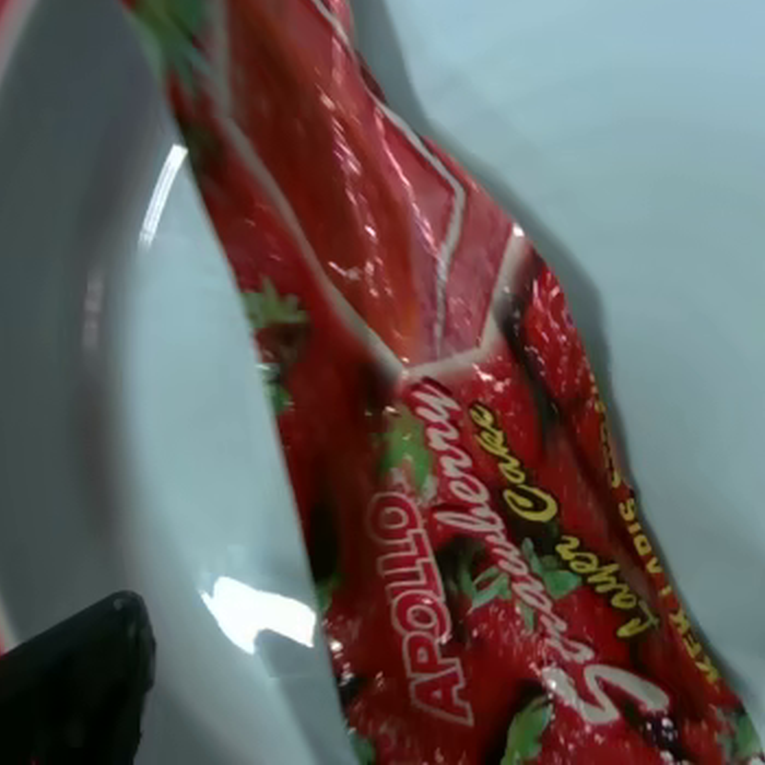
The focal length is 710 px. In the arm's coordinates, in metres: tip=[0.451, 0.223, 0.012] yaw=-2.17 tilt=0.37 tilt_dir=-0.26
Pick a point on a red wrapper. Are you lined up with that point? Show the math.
Red wrapper: pixel (519, 648)
Spot straight below the gripper: (467, 618)
Offset right in the image: about 0.008 m
Offset up in the image: about -0.003 m
Image right, in the arm's axes = (cos(yaw), sin(yaw)) = (cos(-2.17), sin(-2.17)) = (-0.564, -0.826)
Image up, in the arm's axes = (-sin(yaw), cos(yaw)) = (0.826, -0.564)
Move = offset right * image right + offset up * image up = 0.008 * (-0.564, -0.826) + (-0.003) * (0.826, -0.564) = (-0.007, -0.005) m
Goal = tip + move = (0.451, 0.223) + (-0.007, -0.005) = (0.444, 0.218) m
Length of the move = sqrt((-0.007)^2 + (-0.005)^2) = 0.009 m
Lined up (within 0.02 m)? 0.009 < 0.02, so yes
